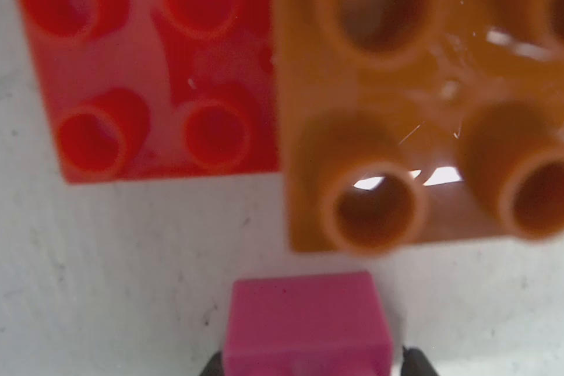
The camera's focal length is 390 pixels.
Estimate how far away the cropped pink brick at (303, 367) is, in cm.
8.0
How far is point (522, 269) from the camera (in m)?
0.096
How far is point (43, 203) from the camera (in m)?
0.080
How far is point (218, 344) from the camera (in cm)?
9.7
